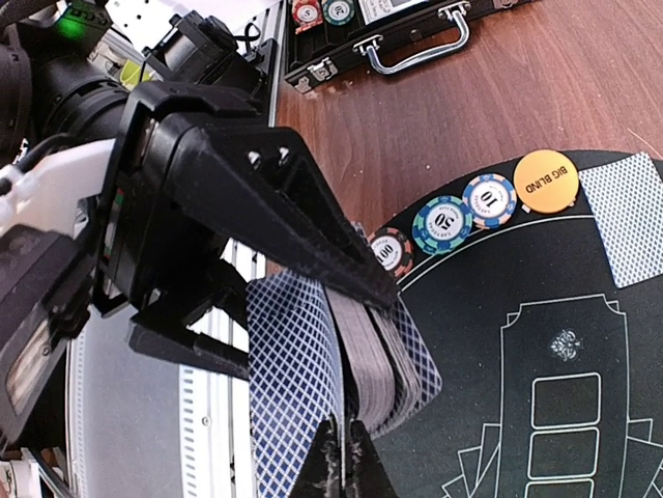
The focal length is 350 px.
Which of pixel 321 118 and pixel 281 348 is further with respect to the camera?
pixel 321 118

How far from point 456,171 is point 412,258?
0.254 ft

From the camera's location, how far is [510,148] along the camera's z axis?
24.1cm

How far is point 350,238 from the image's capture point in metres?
0.123

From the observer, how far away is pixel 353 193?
0.997 ft

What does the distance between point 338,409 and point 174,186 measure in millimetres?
77

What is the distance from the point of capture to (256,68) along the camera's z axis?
40.2 centimetres

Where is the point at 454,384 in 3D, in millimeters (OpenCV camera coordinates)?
(79, 92, 215)

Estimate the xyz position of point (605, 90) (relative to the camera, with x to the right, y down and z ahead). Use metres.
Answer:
(0.217, -0.126, 0.206)

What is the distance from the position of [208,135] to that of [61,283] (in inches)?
2.10

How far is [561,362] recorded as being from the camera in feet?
0.600

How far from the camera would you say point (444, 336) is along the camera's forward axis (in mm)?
228

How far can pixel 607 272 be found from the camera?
0.594 feet

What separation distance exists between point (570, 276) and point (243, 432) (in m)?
0.302

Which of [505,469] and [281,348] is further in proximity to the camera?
[505,469]

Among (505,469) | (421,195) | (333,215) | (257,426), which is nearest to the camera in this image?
(257,426)

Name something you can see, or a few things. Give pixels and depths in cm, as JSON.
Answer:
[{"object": "orange button", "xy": [546, 178], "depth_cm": 21.5}, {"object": "face-down card", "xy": [622, 213], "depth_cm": 18.2}, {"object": "black case", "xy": [405, 37], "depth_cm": 31.0}]

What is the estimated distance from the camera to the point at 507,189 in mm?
226
